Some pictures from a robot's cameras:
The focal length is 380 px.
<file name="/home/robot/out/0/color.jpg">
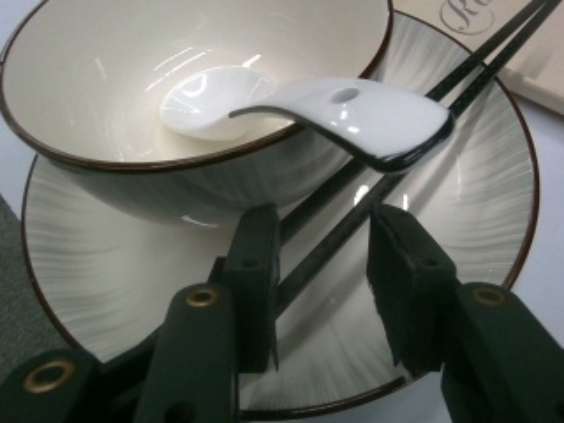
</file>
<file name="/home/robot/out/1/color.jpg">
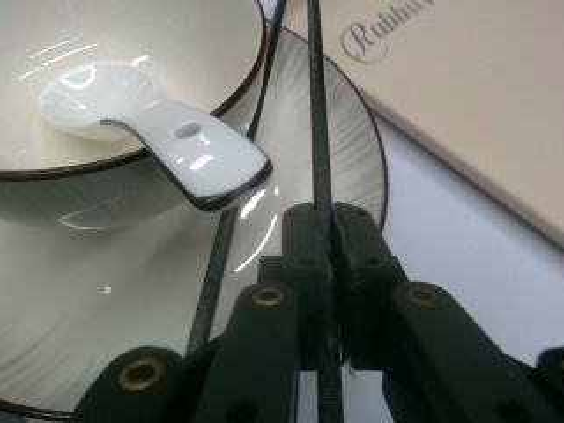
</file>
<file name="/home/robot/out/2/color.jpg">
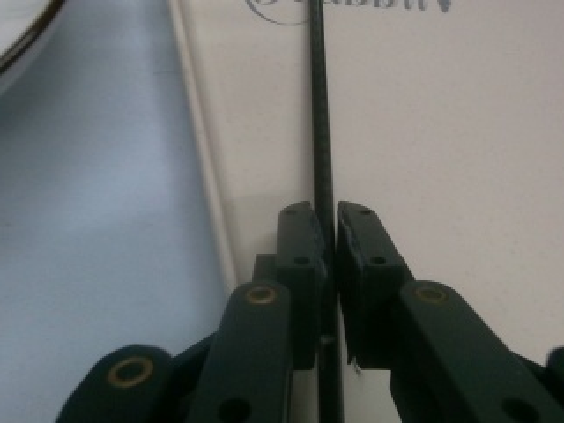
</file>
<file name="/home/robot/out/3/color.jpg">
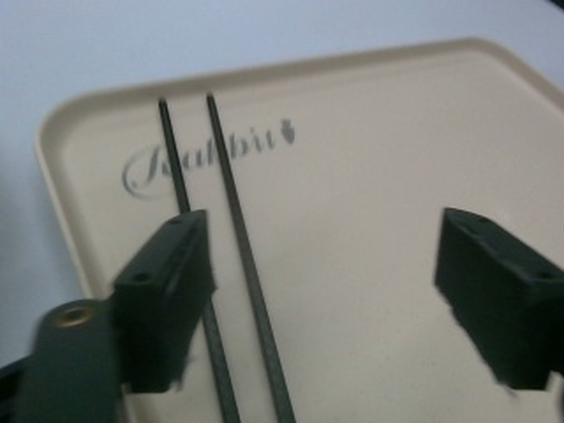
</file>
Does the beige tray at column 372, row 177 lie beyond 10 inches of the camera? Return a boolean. false
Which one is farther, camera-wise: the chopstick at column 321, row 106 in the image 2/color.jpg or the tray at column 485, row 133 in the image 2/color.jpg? the tray
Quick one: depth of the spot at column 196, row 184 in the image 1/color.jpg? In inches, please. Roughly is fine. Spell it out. three inches
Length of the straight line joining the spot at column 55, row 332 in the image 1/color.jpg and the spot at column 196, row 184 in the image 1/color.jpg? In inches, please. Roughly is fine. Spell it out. four inches
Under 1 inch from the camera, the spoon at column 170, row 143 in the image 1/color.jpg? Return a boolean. false
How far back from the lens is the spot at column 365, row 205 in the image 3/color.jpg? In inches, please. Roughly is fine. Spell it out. eight inches
